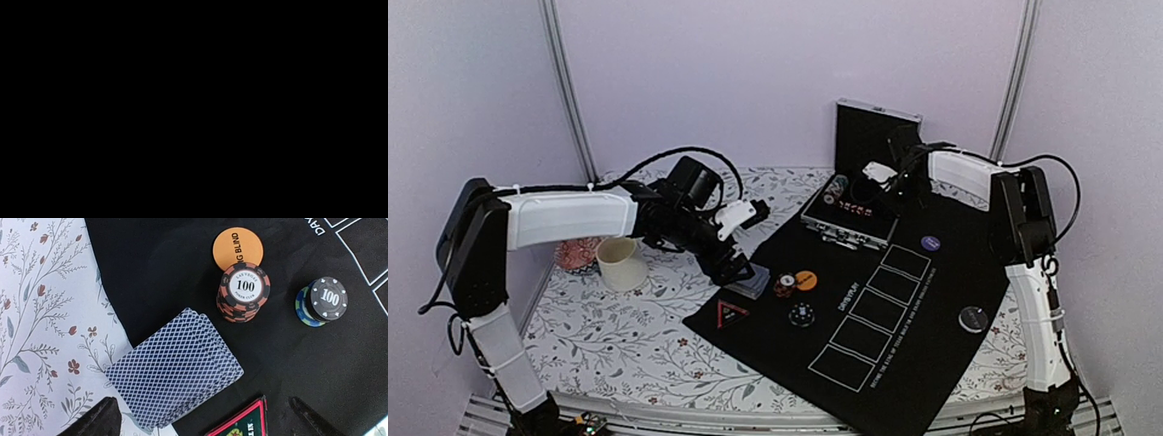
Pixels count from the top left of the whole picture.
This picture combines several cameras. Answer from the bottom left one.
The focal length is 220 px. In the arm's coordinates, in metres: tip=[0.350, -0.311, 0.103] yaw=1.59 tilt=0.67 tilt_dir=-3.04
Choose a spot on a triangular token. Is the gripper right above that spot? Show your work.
Triangular token: at (244, 434)
Spot straight below the gripper: (206, 385)
Gap right in the picture ≈ 0.033 m
Gap up in the picture ≈ -0.051 m
Picture right, in the arm's axes = (cos(yaw), sin(yaw)) = (cos(1.59), sin(1.59)) = (-0.019, 1.000)
Picture up, in the arm's axes = (-sin(yaw), cos(yaw)) = (-1.000, -0.019)
Move = gap right × picture right + gap up × picture up = 0.033 × (-0.019, 1.000) + (-0.051) × (-1.000, -0.019) = (0.050, 0.034) m
Goal = tip + move = (0.350, -0.311) + (0.050, 0.034) = (0.400, -0.277) m
Length of the move = √(0.050² + 0.034²) = 0.060 m
Lined up (within 0.02 m)? 0.060 ≥ 0.02, so no
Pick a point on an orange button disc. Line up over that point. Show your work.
Orange button disc: at (237, 248)
Spot straight below the gripper: (206, 385)
Gap right in the picture ≈ 0.030 m
Gap up in the picture ≈ 0.121 m
Picture right, in the arm's axes = (cos(yaw), sin(yaw)) = (cos(1.59), sin(1.59)) = (-0.019, 1.000)
Picture up, in the arm's axes = (-sin(yaw), cos(yaw)) = (-1.000, -0.019)
Move = gap right × picture right + gap up × picture up = 0.030 × (-0.019, 1.000) + 0.121 × (-1.000, -0.019) = (-0.122, 0.028) m
Goal = tip + move = (0.350, -0.311) + (-0.122, 0.028) = (0.228, -0.283) m
Length of the move = √((-0.122)² + 0.028²) = 0.125 m
Lined up already (within 0.02 m)? 0.125 ≥ 0.02, so no
